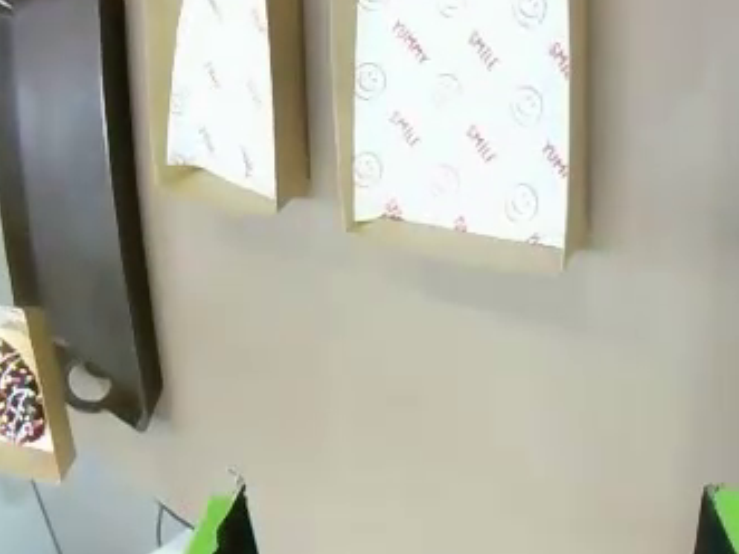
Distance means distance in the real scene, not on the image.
Q1. Point <81, 405> is how far from point <202, 16>? Use a full sentence.
A1. The 3D distance between point <202, 16> and point <81, 405> comes to 40.6 centimetres.

Q2. Point <244, 23> is how far from point <130, 418>? Use a full sentence.
A2. The 3D distance between point <130, 418> and point <244, 23> comes to 37.4 centimetres.

Q3. Point <557, 135> is how far from point <342, 202>? Use a full sentence.
A3. The 3D distance between point <342, 202> and point <557, 135> comes to 12.8 centimetres.

Q4. Which sits further from the lens, point <342, 202> or point <202, 16>? Use a full sentence.
A4. Of point <202, 16> and point <342, 202>, the one farther from the camera is point <202, 16>.

Q5. Point <626, 481> — depth? Use a full sentence.
A5. Along the camera's viewing axis, point <626, 481> is 35.6 centimetres out.

